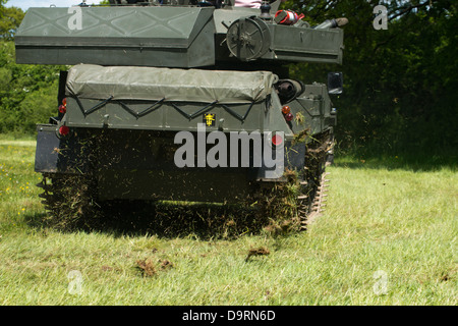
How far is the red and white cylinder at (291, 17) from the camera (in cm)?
1441.4
